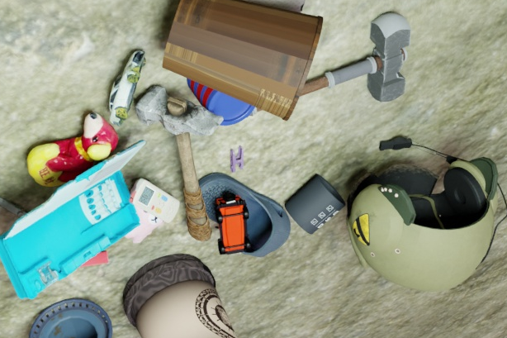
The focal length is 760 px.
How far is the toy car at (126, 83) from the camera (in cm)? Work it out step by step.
Opposite edges: (137, 48), (112, 125)
Physical size ≈ 10.6 cm
Size in pixels = √((137 − 112)² + (125 − 48)²) = 81 px
Depth = focal length × physical size / size in pixels = 760 × 10.6 / 81 = 99.5 cm
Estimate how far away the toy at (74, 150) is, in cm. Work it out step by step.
Opposite edges: (32, 177), (113, 126)
Physical size ≈ 13.1 cm
Size in pixels = √((113 − 32)² + (177 − 126)²) = 96 px
Depth = focal length × physical size / size in pixels = 760 × 13.1 / 96 = 103.7 cm
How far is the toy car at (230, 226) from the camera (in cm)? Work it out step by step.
Opposite edges: (229, 192), (233, 253)
Physical size ≈ 9.8 cm
Size in pixels = √((233 − 229)² + (253 − 192)²) = 61 px
Depth = focal length × physical size / size in pixels = 760 × 9.8 / 61 = 122.1 cm
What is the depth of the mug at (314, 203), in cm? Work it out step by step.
Opposite edges: (295, 221), (333, 187)
Physical size ≈ 9.0 cm
Size in pixels = √((333 − 295)² + (221 − 187)²) = 51 px
Depth = focal length × physical size / size in pixels = 760 × 9.0 / 51 = 134.1 cm
